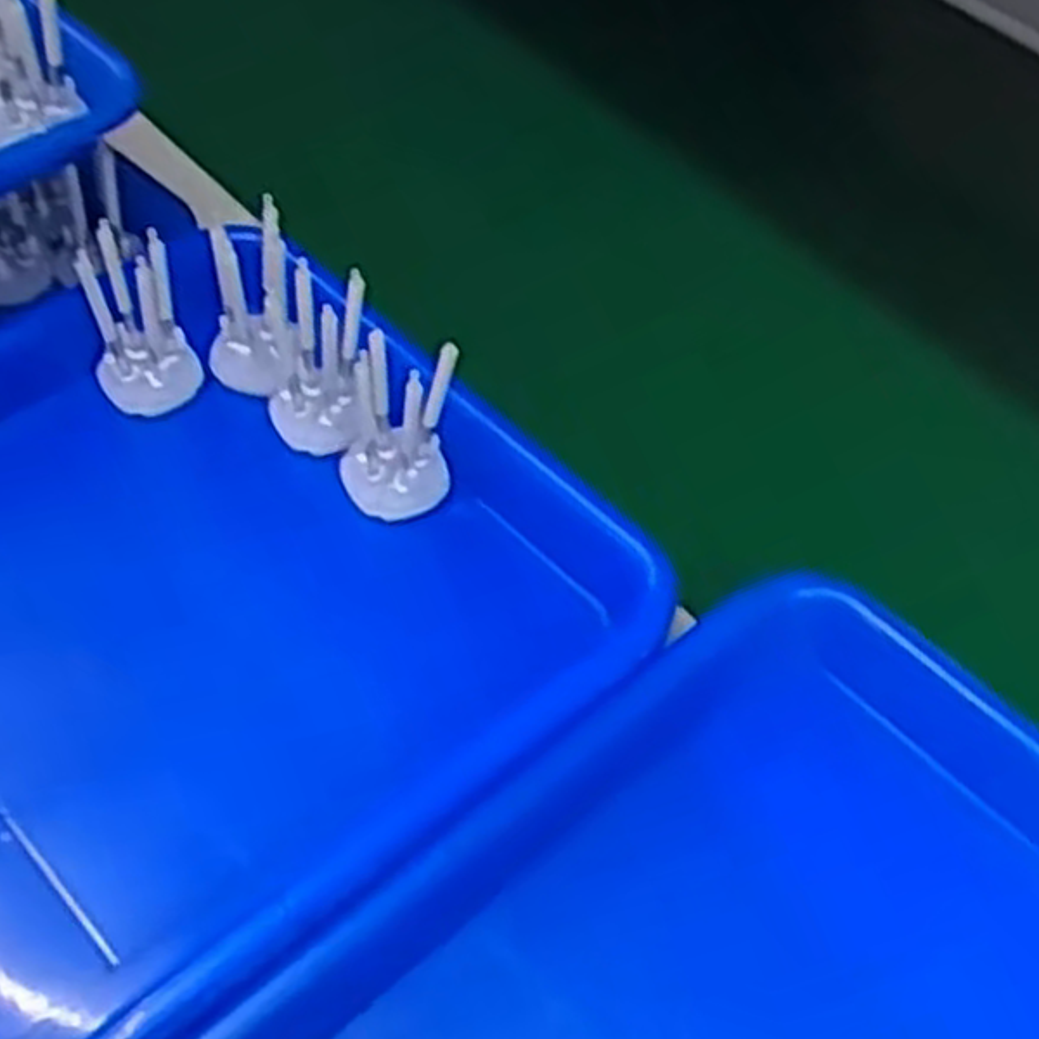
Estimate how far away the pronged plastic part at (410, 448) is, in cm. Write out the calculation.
Opposite edges: (444, 344), (416, 518)
Real size ≈ 6.0 cm
Apparent size = √((444 - 416)² + (518 - 344)²) = 176 px
Focal length ≈ 1320 px
Depth = focal length · real size / apparent size = 1320 · 6.0 / 176 = 45.0 cm
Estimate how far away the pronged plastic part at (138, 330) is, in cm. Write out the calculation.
Opposite edges: (100, 220), (163, 415)
Real size ≈ 7.3 cm
Apparent size = √((163 - 100)² + (415 - 220)²) = 205 px
Depth = focal length · real size / apparent size = 1320 · 7.3 / 205 = 47.0 cm
